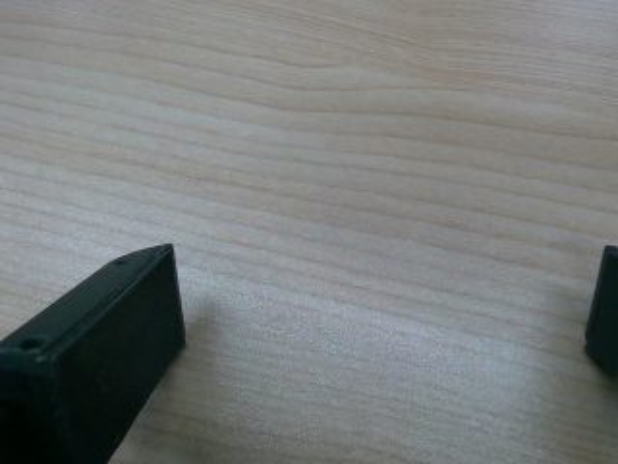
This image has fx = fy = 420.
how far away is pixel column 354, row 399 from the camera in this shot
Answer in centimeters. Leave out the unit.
9.3
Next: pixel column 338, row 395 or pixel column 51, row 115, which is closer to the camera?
pixel column 338, row 395
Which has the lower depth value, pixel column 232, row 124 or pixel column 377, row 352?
pixel column 377, row 352
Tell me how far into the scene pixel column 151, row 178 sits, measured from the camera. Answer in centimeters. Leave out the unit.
12.2
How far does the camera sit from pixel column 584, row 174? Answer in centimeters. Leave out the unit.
11.2
